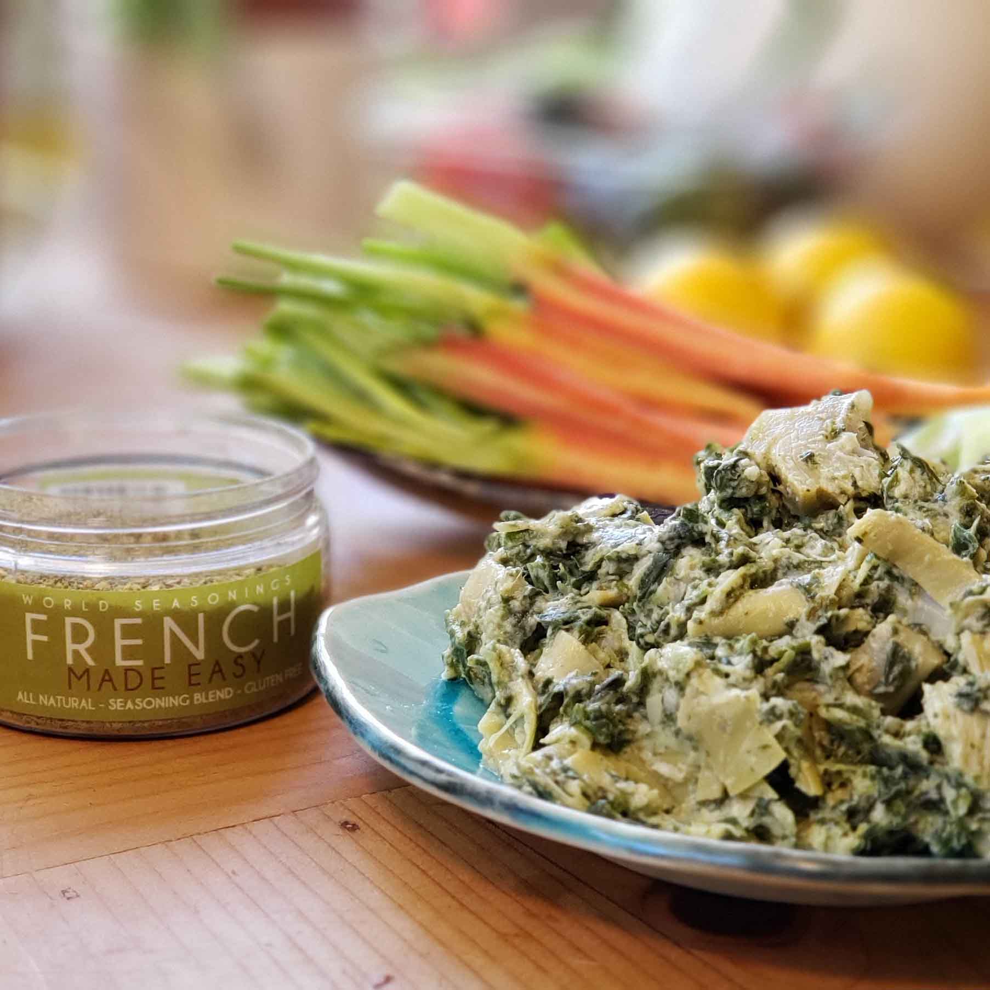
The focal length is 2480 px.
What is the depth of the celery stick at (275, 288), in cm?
54.0
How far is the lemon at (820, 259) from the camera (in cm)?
84.9
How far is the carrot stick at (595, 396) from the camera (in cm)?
53.8
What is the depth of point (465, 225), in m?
0.552
